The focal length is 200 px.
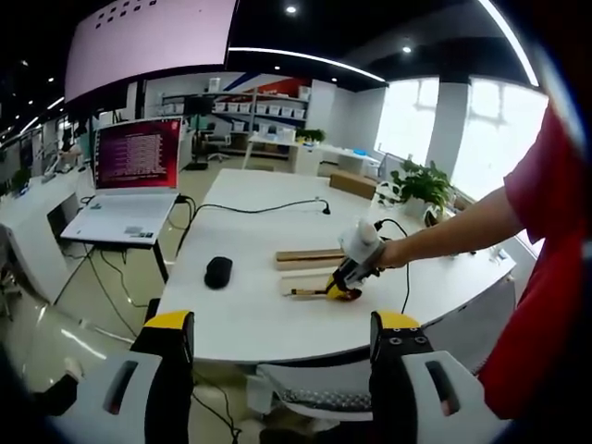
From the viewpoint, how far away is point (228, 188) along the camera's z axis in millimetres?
944

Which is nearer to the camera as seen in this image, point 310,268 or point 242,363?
point 242,363

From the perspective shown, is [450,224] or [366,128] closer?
[450,224]

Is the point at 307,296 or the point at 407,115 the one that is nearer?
the point at 307,296

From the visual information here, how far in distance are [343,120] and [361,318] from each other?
6619 mm

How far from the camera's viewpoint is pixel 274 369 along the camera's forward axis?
0.884ft

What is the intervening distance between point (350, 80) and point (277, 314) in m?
6.744

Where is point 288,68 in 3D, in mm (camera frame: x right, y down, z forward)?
(-54, -4916, 4779)

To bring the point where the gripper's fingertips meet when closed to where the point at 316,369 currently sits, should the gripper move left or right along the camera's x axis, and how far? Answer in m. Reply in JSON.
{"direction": "right", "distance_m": 0.052}

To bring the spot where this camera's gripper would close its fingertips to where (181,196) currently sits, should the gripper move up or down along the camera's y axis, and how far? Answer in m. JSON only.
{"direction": "up", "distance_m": 0.135}

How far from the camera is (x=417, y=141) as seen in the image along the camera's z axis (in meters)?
2.988

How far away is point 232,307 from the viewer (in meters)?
0.378

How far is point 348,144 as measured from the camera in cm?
597.6

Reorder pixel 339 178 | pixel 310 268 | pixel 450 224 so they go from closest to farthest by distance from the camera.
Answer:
pixel 450 224 → pixel 310 268 → pixel 339 178

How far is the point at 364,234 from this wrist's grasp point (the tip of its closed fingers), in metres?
0.248

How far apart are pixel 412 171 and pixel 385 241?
0.940 m

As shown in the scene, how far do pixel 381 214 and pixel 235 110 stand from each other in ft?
18.551

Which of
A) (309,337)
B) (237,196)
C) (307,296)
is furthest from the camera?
(237,196)

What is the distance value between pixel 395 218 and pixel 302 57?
5453 millimetres

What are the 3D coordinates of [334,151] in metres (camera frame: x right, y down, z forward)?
(0.849, -1.388, 3.494)

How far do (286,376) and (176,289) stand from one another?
30.6cm

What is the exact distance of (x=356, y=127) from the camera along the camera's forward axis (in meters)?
5.434

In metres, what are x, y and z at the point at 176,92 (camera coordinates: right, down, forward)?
(-3.708, -4.272, 4.509)

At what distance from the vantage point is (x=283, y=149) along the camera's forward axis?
5.296 m

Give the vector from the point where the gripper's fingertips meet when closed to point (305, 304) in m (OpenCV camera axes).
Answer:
(0.038, 0.132, 0.292)

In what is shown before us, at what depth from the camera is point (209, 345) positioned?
0.289 meters

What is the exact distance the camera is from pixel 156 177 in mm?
498
